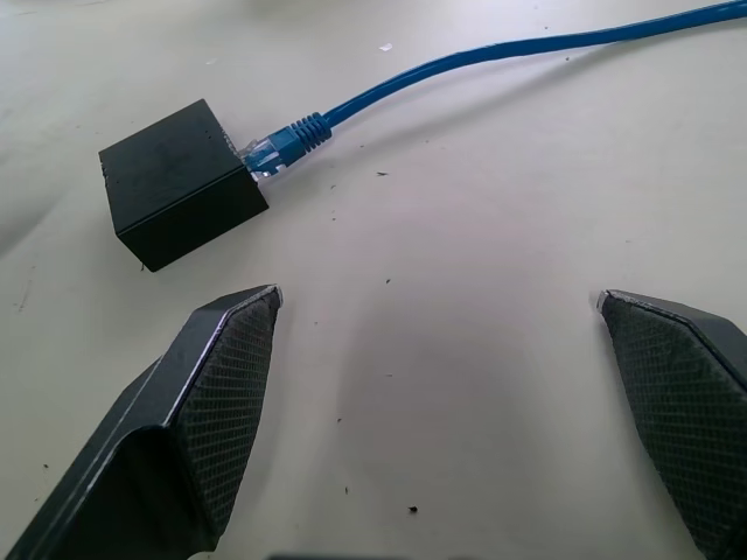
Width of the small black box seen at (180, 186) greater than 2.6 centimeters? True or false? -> true
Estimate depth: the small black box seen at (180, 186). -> That's 5.2 inches.
